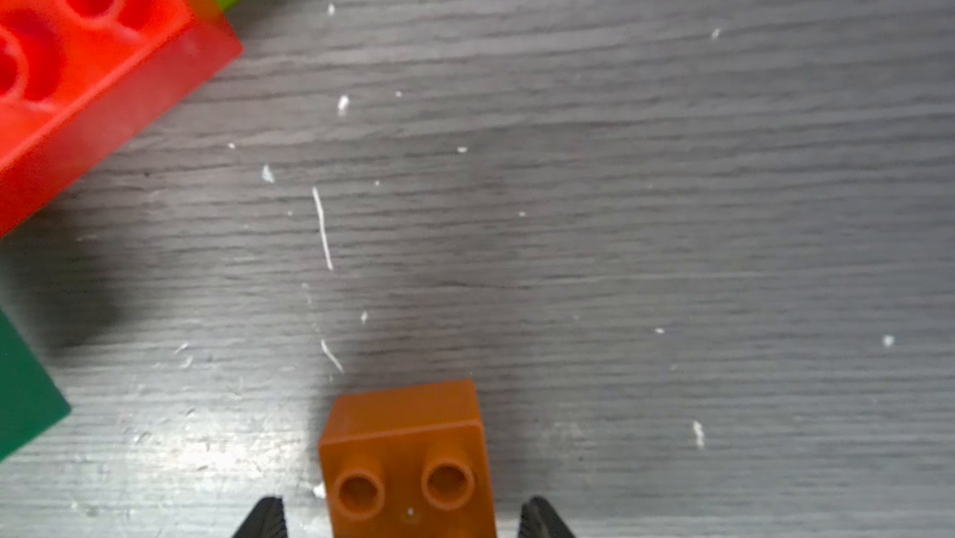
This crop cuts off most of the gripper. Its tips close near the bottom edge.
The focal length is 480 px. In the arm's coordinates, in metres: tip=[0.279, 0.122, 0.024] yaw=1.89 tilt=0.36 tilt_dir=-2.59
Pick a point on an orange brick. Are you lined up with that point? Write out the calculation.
Orange brick: pixel (410, 494)
Where the gripper would land: (413, 519)
Offset right in the image ≈ 0.000 m
Offset up in the image ≈ 0.010 m
Image right, in the arm's axes = (cos(yaw), sin(yaw)) = (cos(1.89), sin(1.89)) = (-0.314, 0.949)
Image up, in the arm's axes = (-sin(yaw), cos(yaw)) = (-0.949, -0.314)
Move = offset right · image right + offset up · image up = 0.000 · (-0.314, 0.949) + 0.010 · (-0.949, -0.314) = (-0.009, -0.003) m
Goal = tip + move = (0.279, 0.122) + (-0.009, -0.003) = (0.270, 0.119) m
Distance to move = √((-0.009)² + (-0.003)²) = 0.009 m
Lined up (within 0.02 m)? 0.009 < 0.02, so yes
